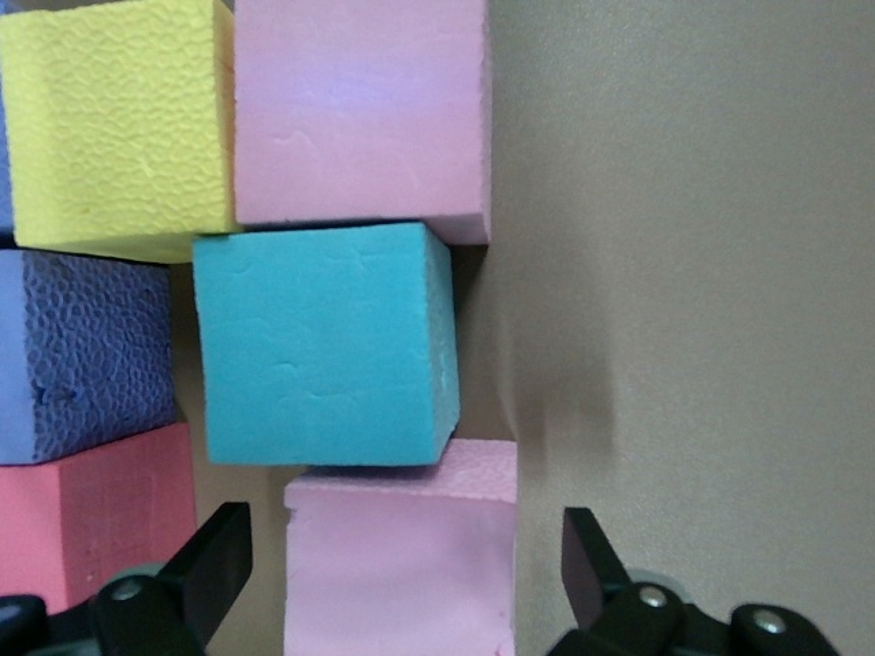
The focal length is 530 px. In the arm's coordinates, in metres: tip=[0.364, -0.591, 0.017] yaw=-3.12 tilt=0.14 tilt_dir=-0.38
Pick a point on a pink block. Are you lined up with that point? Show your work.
Pink block: pixel (365, 94)
Spot straight below the gripper: (408, 534)
Error right in the image ≈ -0.001 m
Error up in the image ≈ 0.120 m
Image right, in the arm's axes = (cos(yaw), sin(yaw)) = (cos(-3.12), sin(-3.12)) = (-1.000, -0.022)
Image up, in the arm's axes = (-sin(yaw), cos(yaw)) = (0.022, -1.000)
Move = error right × image right + error up × image up = -0.001 × (-1.000, -0.022) + 0.120 × (0.022, -1.000) = (0.004, -0.120) m
Target = tip + move = (0.364, -0.591) + (0.004, -0.120) = (0.368, -0.711) m
Distance to move = √(0.004² + (-0.120)²) = 0.120 m
Lined up (within 0.02 m)? 0.120 ≥ 0.02, so no
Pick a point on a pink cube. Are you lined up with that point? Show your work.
Pink cube: pixel (402, 550)
Spot straight below the gripper: (408, 534)
Error right in the image ≈ 0.004 m
Error up in the image ≈ 0.010 m, ignoring height (the point only appears below the landing spot because of the viewpoint)
Image right, in the arm's axes = (cos(yaw), sin(yaw)) = (cos(-3.12), sin(-3.12)) = (-1.000, -0.022)
Image up, in the arm's axes = (-sin(yaw), cos(yaw)) = (0.022, -1.000)
Move = error right × image right + error up × image up = 0.004 × (-1.000, -0.022) + 0.010 × (0.022, -1.000) = (-0.004, -0.010) m
Target = tip + move = (0.364, -0.591) + (-0.004, -0.010) = (0.360, -0.601) m
Distance to move = √((-0.004)² + (-0.010)²) = 0.011 m
Lined up (within 0.02 m)? 0.011 < 0.02, so yes
